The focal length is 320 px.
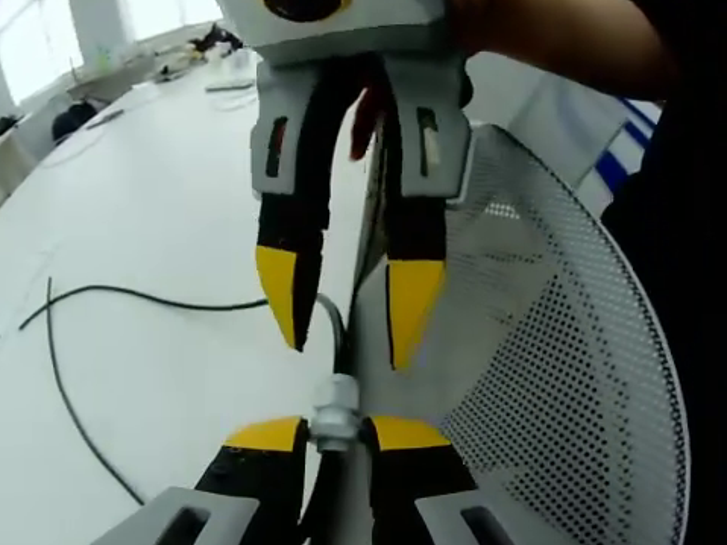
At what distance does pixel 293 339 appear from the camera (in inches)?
5.16

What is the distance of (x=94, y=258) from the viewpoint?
0.383 m

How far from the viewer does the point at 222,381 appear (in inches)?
11.28

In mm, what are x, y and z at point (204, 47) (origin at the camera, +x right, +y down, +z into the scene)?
(-752, -1113, 1148)

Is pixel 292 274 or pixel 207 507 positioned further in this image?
pixel 292 274

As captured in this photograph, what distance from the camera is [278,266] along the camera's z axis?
4.84 inches

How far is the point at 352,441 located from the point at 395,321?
0.046m

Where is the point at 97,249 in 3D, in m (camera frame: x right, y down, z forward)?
(-0.434, -0.038, 0.395)

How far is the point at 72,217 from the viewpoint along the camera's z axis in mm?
450

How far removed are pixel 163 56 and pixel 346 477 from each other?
160.4 centimetres

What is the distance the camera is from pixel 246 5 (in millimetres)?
68

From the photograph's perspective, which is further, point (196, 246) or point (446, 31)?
point (196, 246)

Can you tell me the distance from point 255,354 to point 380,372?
0.127 m

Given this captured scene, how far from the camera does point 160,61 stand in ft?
3.209

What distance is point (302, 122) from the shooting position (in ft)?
0.371

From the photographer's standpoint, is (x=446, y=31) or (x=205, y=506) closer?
(x=205, y=506)

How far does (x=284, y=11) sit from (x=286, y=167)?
2.38 inches

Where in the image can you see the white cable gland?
[333,412]
